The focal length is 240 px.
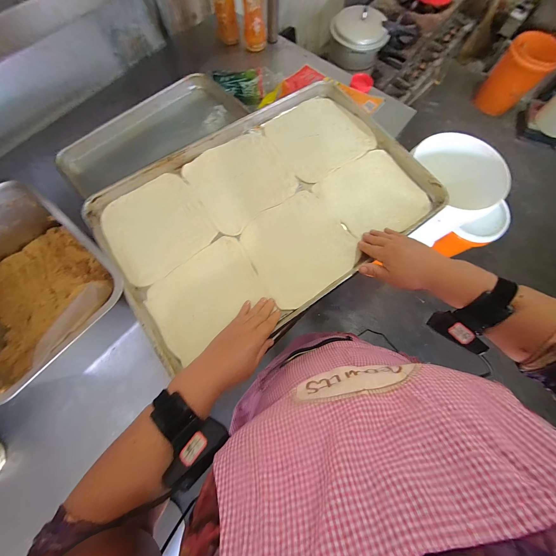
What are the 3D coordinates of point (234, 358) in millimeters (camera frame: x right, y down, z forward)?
(-57, 107, 315)

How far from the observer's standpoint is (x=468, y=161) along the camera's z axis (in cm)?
72.9

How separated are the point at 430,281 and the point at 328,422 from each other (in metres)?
0.254

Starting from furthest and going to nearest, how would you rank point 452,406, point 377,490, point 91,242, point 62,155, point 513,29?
point 513,29, point 62,155, point 91,242, point 452,406, point 377,490

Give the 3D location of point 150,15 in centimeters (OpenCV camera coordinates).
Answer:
(-39.5, -81.1, 73.2)

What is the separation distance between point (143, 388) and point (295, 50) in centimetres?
107.4

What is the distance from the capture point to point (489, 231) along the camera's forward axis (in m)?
1.070

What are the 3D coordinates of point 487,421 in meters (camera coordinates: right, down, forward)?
(0.156, 0.106, 0.176)

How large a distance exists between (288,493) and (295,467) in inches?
0.69

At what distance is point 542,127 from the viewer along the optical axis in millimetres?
1677

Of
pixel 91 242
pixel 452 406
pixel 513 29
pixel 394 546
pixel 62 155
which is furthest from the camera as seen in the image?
pixel 513 29

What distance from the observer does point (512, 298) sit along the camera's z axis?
29.1cm

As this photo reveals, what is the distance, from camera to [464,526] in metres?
0.133

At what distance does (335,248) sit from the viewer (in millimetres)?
458

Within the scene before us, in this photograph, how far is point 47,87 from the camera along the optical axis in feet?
2.188

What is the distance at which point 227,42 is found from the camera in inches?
30.46

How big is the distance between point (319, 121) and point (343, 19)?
1099mm

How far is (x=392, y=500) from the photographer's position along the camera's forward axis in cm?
14.9

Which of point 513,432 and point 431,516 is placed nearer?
point 431,516

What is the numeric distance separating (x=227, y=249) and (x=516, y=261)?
1985 mm

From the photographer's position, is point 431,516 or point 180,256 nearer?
point 431,516

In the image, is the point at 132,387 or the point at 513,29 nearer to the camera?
the point at 132,387

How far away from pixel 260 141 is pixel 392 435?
1.808 feet
